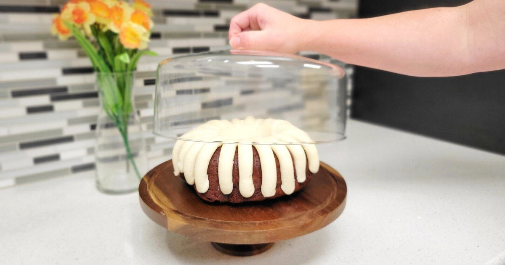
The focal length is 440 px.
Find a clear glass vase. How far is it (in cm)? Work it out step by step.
Position in the image: (118, 136)
Edge pixels: (116, 73), (120, 193)
Apparent size = sqrt((120 - 116)^2 + (193 - 73)^2) = 120 px
Physical size: about 23.2 cm
Depth = focal length * physical size / apparent size = 440 * 23.2 / 120 = 85.1 cm
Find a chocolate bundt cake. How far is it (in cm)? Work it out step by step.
Position in the image: (245, 159)
Edge pixels: (172, 160), (318, 159)
Apparent size = sqrt((318 - 172)^2 + (160 - 159)^2) = 146 px
Physical size: about 20.6 cm
Depth = focal length * physical size / apparent size = 440 * 20.6 / 146 = 62.1 cm
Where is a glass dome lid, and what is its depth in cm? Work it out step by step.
Position in the image: (250, 98)
Edge pixels: (156, 95), (344, 101)
Apparent size = sqrt((344 - 156)^2 + (101 - 95)^2) = 188 px
Physical size: about 28.8 cm
Depth = focal length * physical size / apparent size = 440 * 28.8 / 188 = 67.4 cm
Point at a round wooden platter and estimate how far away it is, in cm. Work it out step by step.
Position in the image: (243, 216)
Edge pixels: (143, 208), (341, 211)
Apparent size = sqrt((341 - 143)^2 + (211 - 208)^2) = 198 px
Physical size: about 26.9 cm
Depth = focal length * physical size / apparent size = 440 * 26.9 / 198 = 59.8 cm
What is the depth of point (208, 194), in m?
0.622
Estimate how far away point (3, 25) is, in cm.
80.9
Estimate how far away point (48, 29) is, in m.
0.852
